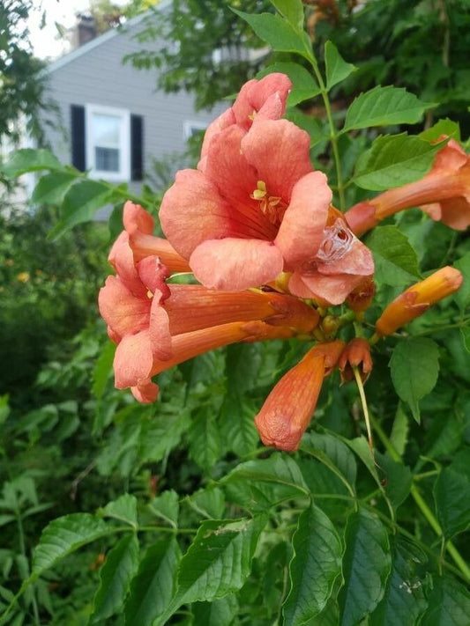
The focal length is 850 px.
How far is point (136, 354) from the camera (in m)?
0.274
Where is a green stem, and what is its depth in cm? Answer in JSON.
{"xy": [331, 134], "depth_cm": 34.4}
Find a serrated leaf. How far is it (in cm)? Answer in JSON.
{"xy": [384, 108], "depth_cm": 32.5}
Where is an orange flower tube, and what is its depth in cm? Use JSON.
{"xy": [296, 397], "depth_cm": 29.5}
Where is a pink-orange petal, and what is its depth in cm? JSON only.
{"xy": [304, 219], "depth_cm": 25.4}
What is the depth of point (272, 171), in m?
0.271
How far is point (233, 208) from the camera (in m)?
0.287
